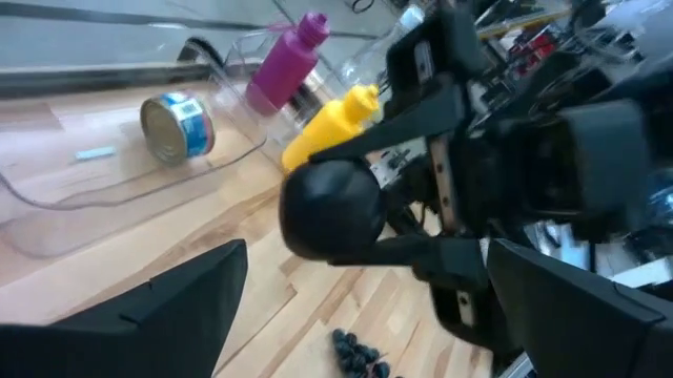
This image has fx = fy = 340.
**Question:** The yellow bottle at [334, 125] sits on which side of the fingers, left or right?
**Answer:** left

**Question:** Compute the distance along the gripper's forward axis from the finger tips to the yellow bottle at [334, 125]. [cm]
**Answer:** 40.2

